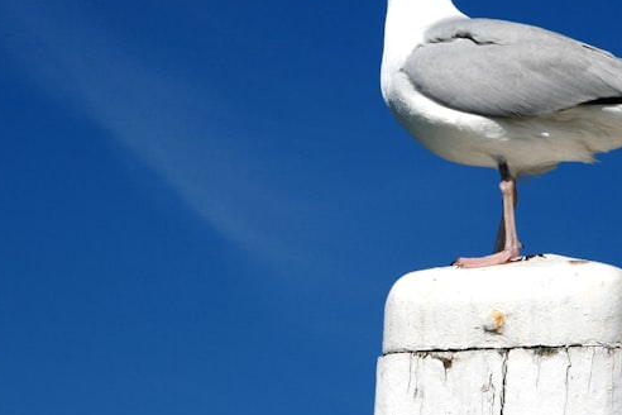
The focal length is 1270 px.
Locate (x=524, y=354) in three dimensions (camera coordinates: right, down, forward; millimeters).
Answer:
(857, 593, 5119)

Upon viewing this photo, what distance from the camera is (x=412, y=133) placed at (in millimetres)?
6709

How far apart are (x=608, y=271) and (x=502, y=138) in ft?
4.58

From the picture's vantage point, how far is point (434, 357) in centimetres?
531

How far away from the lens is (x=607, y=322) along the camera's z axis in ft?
16.6

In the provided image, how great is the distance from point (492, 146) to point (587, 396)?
70.5 inches

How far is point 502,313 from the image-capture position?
5.19m

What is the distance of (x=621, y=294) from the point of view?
5100 mm

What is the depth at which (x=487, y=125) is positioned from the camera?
6393 mm

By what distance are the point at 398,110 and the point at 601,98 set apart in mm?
1067

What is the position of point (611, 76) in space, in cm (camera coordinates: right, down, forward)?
(153, -67, 640)

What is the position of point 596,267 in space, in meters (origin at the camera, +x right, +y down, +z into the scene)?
(1.17, 0.25, 5.20)

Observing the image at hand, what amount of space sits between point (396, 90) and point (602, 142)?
43.8 inches

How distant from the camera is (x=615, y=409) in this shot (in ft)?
16.4

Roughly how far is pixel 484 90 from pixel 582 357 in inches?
71.3

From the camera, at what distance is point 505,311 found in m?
5.19

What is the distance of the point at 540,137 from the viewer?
6417 mm

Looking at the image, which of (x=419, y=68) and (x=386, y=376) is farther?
(x=419, y=68)

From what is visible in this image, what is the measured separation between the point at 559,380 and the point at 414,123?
200 centimetres

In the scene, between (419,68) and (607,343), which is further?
(419,68)
